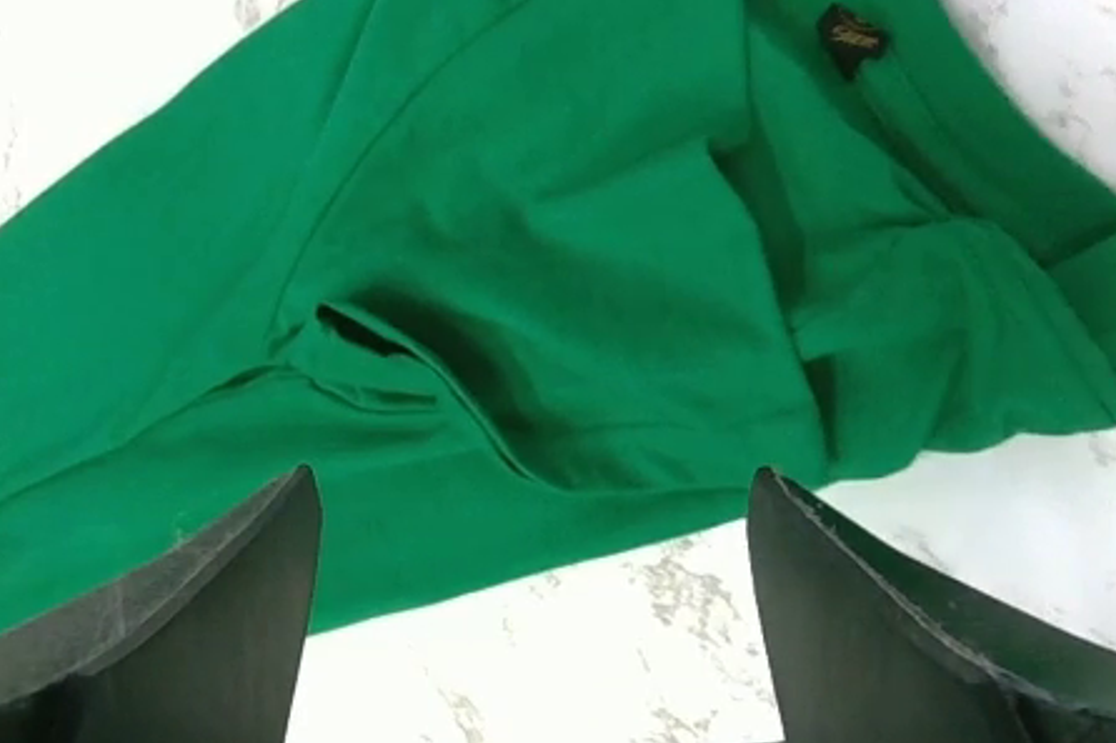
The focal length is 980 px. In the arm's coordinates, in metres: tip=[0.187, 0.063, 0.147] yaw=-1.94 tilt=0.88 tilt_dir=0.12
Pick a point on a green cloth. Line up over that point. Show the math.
Green cloth: at (534, 238)
Where the gripper would land: (761, 393)
Gap right in the picture ≈ -0.071 m
Gap up in the picture ≈ 0.040 m
Picture right, in the arm's axes = (cos(yaw), sin(yaw)) = (cos(-1.94), sin(-1.94)) = (-0.361, -0.933)
Picture up, in the arm's axes = (-sin(yaw), cos(yaw)) = (0.933, -0.361)
Move = gap right · picture right + gap up · picture up = -0.071 · (-0.361, -0.933) + 0.040 · (0.933, -0.361) = (0.063, 0.052) m
Goal = tip + move = (0.187, 0.063) + (0.063, 0.052) = (0.250, 0.115) m
Length of the move = √(0.063² + 0.052²) = 0.082 m
Lined up before the move (within 0.02 m)? 0.082 ≥ 0.02, so no
